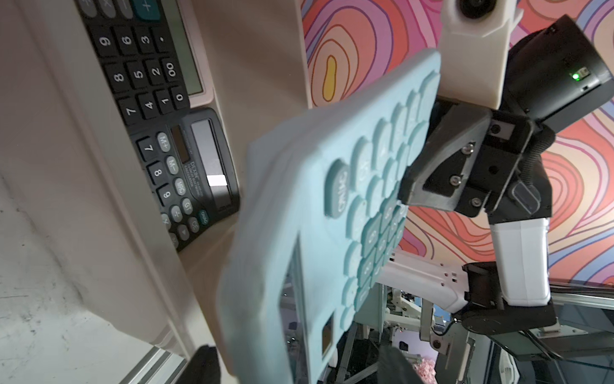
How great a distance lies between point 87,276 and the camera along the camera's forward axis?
0.631ft

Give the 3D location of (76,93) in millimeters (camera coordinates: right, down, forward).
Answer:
(-76, -30, 97)

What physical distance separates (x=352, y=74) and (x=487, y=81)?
0.509 metres

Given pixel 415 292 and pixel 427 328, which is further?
pixel 427 328

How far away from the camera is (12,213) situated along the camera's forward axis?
0.624 ft

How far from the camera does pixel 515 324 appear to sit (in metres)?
0.404

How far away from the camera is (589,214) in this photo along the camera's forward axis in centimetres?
59.1

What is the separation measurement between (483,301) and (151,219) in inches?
19.23

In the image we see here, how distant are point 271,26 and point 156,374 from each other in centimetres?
34.5

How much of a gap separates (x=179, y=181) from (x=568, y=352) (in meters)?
0.766

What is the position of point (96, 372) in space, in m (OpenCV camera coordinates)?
(-0.178, 0.143, 0.239)

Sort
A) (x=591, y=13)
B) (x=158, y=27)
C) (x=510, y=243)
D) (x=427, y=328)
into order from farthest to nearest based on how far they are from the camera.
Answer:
(x=427, y=328) > (x=591, y=13) > (x=510, y=243) > (x=158, y=27)

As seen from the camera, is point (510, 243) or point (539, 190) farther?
point (510, 243)

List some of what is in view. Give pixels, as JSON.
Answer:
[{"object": "calculator", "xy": [295, 240]}]

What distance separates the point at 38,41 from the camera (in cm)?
9.1

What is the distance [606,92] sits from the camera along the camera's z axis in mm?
216

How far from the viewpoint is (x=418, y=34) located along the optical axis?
0.591 m

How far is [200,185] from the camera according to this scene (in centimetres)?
29.8
